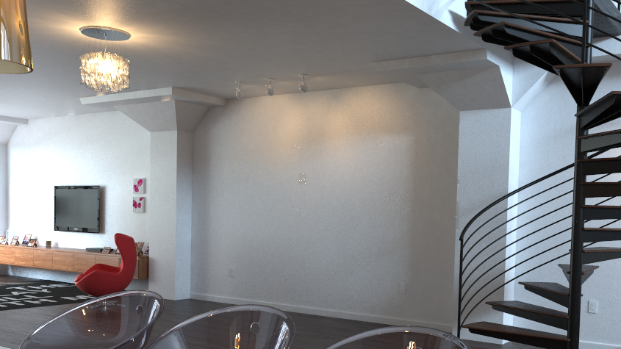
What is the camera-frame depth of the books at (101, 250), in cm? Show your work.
Edge pixels: (85, 250), (114, 250)
Actual span parallel to the image plane ≈ 48.4 cm
Span in pixels = 114 - 85 = 29 px
Focal length ≈ 650 px
Distance from the camera = focal length × actual span / span in pixels = 650 × 48.4 / 29 = 1084.8 cm
